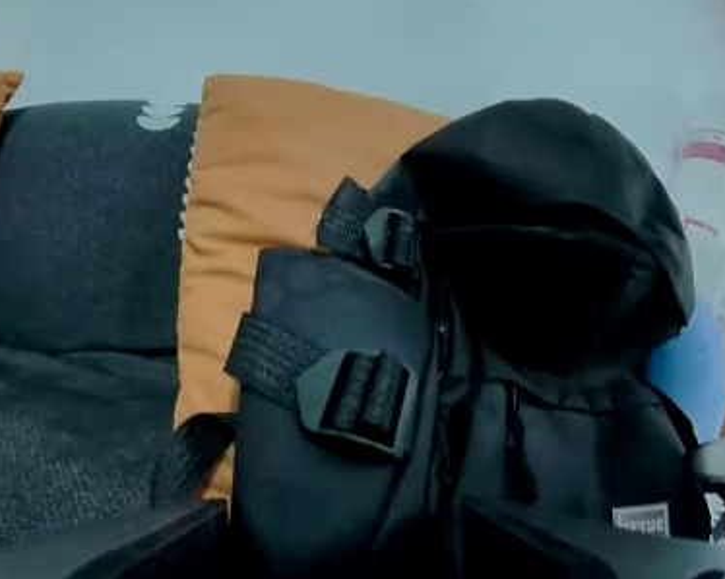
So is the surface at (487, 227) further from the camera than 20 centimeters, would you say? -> no
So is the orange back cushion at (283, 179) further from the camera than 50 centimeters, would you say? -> no
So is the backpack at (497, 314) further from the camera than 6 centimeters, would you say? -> yes
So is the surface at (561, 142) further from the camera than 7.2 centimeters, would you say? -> yes
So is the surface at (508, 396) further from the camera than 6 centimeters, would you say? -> yes
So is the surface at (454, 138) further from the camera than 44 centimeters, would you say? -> no
